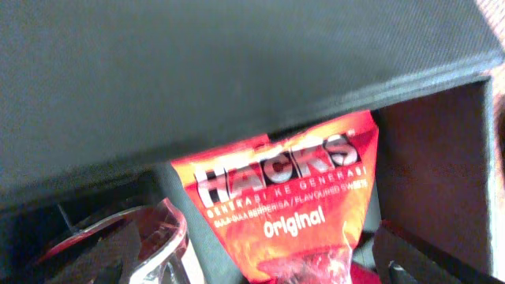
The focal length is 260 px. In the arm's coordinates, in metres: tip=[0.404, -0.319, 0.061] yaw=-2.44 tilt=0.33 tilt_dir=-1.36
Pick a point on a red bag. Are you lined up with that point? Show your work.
Red bag: at (279, 192)
Where the gripper would land: (240, 194)
Gap right in the picture: about 0.019 m
Gap up in the picture: about 0.001 m
Picture right, in the arm's axes = (cos(yaw), sin(yaw)) = (cos(-2.44), sin(-2.44)) = (-0.764, -0.645)
Picture up, in the arm's axes = (-sin(yaw), cos(yaw)) = (0.645, -0.764)
Move = gap right * picture right + gap up * picture up = 0.019 * (-0.764, -0.645) + 0.001 * (0.645, -0.764) = (-0.014, -0.013) m
New position = tip + move = (0.404, -0.319) + (-0.014, -0.013) = (0.390, -0.332) m
Length of the move = sqrt((-0.014)^2 + (-0.013)^2) = 0.019 m
Lined up (within 0.02 m)? 0.019 < 0.02, so yes
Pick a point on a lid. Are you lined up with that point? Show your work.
Lid: at (140, 83)
Where the gripper would land: (240, 194)
Gap right in the picture: about -0.035 m
Gap up in the picture: about 0.053 m
Picture right, in the arm's axes = (cos(yaw), sin(yaw)) = (cos(-2.44), sin(-2.44)) = (-0.764, -0.645)
Picture up, in the arm's axes = (-sin(yaw), cos(yaw)) = (0.645, -0.764)
Move = gap right * picture right + gap up * picture up = -0.035 * (-0.764, -0.645) + 0.053 * (0.645, -0.764) = (0.061, -0.018) m
New position = tip + move = (0.404, -0.319) + (0.061, -0.018) = (0.465, -0.337) m
Length of the move = sqrt(0.061^2 + (-0.018)^2) = 0.064 m
Lined up (within 0.02 m)? 0.064 >= 0.02, so no
